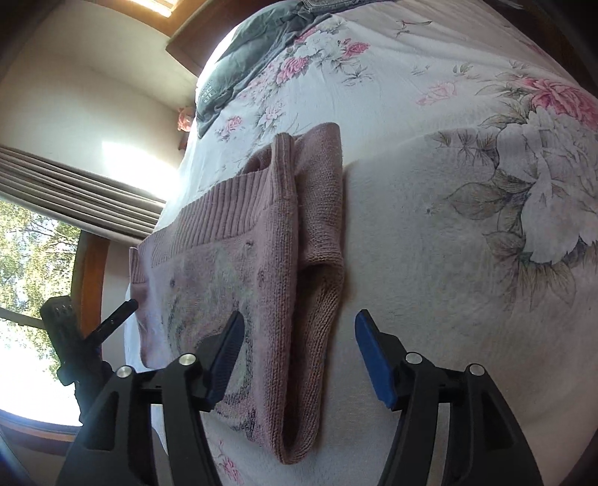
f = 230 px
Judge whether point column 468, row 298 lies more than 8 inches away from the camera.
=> no
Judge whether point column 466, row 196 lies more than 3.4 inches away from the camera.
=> yes
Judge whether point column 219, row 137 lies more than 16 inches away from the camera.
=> yes
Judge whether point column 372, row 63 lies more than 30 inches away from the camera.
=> no
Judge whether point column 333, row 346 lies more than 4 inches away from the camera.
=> yes
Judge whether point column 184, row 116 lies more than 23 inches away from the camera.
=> yes
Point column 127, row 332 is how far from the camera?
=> Somewhere near 23 inches.
